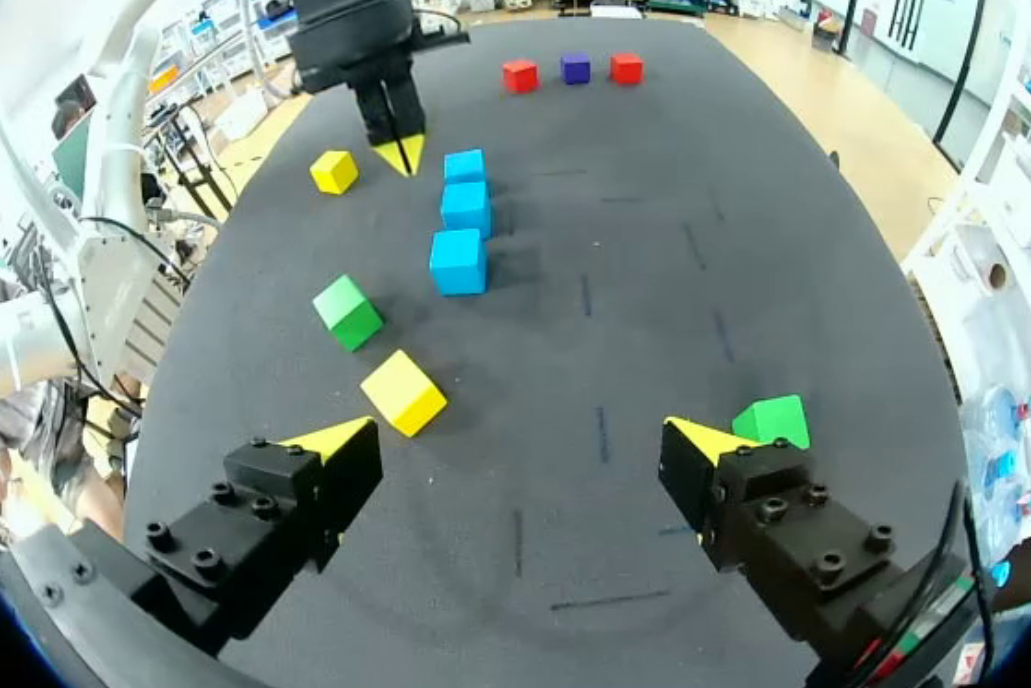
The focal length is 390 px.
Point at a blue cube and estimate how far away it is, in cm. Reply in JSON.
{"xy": [458, 262], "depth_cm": 22.9}
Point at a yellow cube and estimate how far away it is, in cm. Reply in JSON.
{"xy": [401, 391], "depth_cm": 18.3}
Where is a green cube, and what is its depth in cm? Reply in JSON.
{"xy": [347, 314], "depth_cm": 21.3}
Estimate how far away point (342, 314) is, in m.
0.213
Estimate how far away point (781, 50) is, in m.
2.408
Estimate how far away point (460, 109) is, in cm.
40.0
